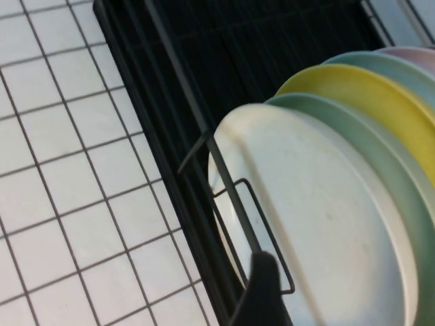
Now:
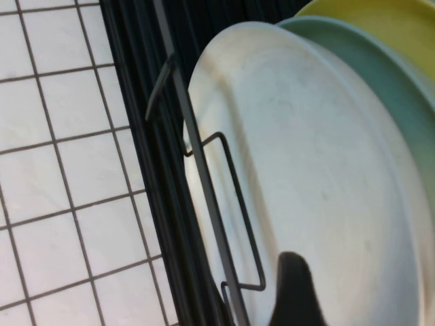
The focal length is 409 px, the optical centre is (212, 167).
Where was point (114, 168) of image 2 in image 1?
[154, 213]
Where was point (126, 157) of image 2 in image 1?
[162, 203]
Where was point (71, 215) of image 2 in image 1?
[126, 256]
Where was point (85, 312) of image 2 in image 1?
out of view
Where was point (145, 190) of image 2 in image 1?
[181, 228]
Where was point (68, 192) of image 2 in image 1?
[121, 237]
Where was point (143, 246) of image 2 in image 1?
[186, 274]
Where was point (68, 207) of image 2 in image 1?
[123, 249]
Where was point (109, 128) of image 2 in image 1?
[146, 182]
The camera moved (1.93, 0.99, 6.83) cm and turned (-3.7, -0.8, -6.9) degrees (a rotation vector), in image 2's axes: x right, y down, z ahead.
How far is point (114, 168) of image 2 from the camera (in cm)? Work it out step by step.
In image 1: (154, 213)
Lens distortion: small
Without the rotation = (154, 213) rotated by (3.7, 0.8, 6.9) degrees = (157, 180)
Disparity in x = 157 − 114 = 43 px
Pixels from centre = 157 − 212 = -55 px
Depth = (focal length × move right − pixels from centre × move ahead) / disparity = (409 × 1.93 − (-55) × 6.83) / 43 = (789.37 − (-375.65)) / 43 = 1165.02 / 43 = 27.1 cm
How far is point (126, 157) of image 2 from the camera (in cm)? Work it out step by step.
In image 1: (162, 203)
Lens distortion: small
Without the rotation = (162, 203) rotated by (3.7, 0.8, 6.9) degrees = (166, 171)
Disparity in x = 166 − 126 = 40 px
Pixels from centre = 166 − 212 = -46 px
Depth = (focal length × move right − pixels from centre × move ahead) / disparity = (409 × 1.93 − (-46) × 6.83) / 40 = (789.37 − (-314.18)) / 40 = 1103.55 / 40 = 27.6 cm
